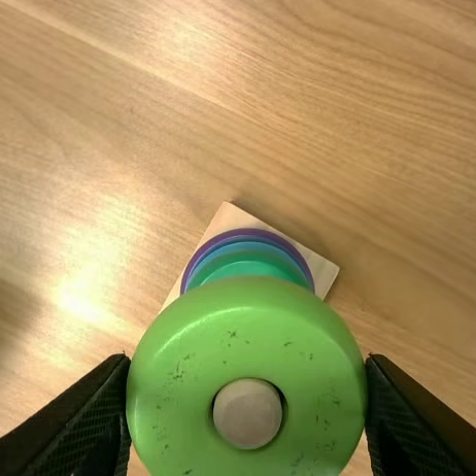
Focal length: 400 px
**What width must the gripper clear to close on the peg at pixel (246, 414) (centimetres)? Format: JSON**
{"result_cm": 1.4}

**How far from the camera would you say the peg at pixel (246, 414) is (centimetres)? Format: JSON**
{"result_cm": 8.0}

